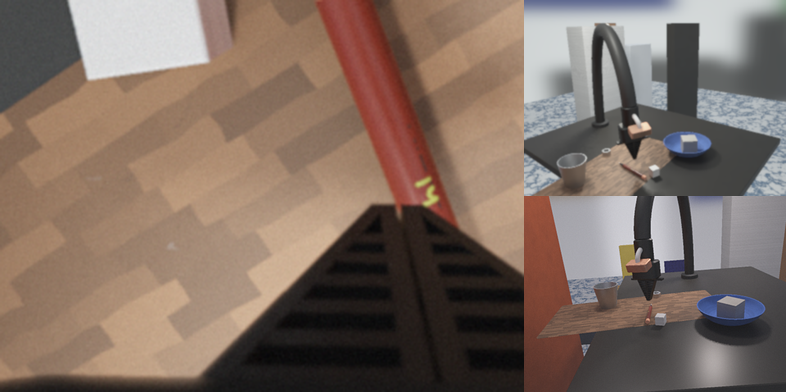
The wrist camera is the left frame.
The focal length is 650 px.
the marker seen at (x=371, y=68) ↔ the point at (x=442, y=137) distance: 30 millimeters
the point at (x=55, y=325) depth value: 202 millimeters
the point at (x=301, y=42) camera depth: 162 millimeters
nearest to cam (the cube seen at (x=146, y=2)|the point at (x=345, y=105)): the cube seen at (x=146, y=2)
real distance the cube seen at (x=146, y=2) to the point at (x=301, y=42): 42 millimeters
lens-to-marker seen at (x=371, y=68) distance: 149 millimeters
